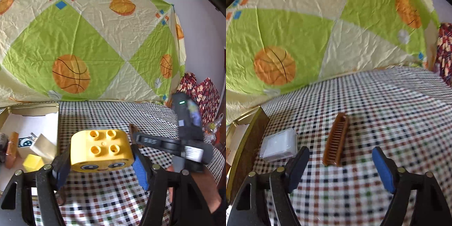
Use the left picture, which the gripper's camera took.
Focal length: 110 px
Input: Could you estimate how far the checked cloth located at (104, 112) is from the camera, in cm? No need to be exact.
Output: ~42 centimetres
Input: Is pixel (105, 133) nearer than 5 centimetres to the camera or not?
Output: No
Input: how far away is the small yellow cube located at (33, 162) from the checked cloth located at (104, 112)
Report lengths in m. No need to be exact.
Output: ~0.32 metres
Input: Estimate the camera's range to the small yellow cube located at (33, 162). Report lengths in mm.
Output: ~125 millimetres
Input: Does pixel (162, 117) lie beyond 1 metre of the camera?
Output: No
